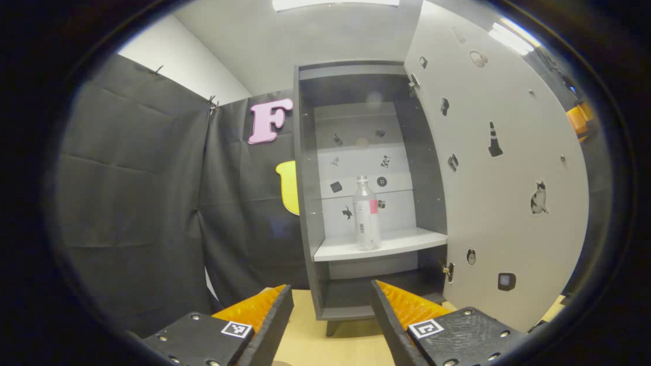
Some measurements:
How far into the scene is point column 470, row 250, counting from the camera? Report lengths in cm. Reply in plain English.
27.9 centimetres.

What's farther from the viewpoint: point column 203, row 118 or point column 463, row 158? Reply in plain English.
Point column 203, row 118 is further away.

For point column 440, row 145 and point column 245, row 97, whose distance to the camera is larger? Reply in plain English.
Point column 245, row 97 is further away.

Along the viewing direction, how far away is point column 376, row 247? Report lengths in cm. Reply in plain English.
That's 43.2 centimetres.

